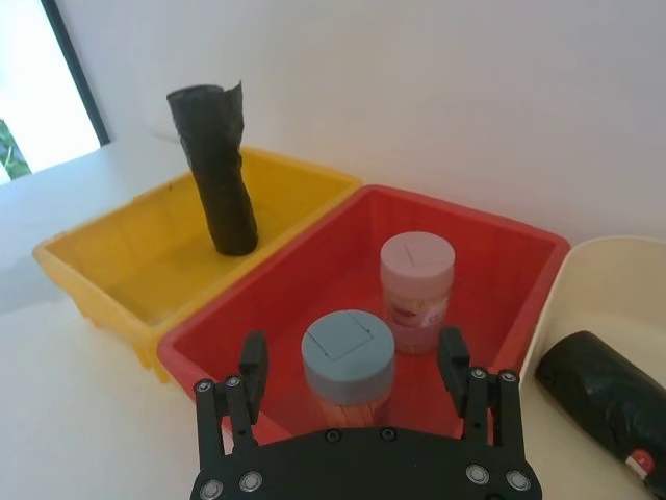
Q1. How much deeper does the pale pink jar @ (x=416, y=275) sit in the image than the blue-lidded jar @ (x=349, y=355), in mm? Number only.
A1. 52

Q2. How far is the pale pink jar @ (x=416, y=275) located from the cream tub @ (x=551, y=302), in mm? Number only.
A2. 80

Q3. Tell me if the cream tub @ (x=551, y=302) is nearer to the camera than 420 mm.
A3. yes

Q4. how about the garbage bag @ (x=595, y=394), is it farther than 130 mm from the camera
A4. yes

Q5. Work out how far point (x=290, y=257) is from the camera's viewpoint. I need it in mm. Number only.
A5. 313

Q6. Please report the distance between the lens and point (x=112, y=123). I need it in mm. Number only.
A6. 755

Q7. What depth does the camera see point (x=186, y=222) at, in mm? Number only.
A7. 439

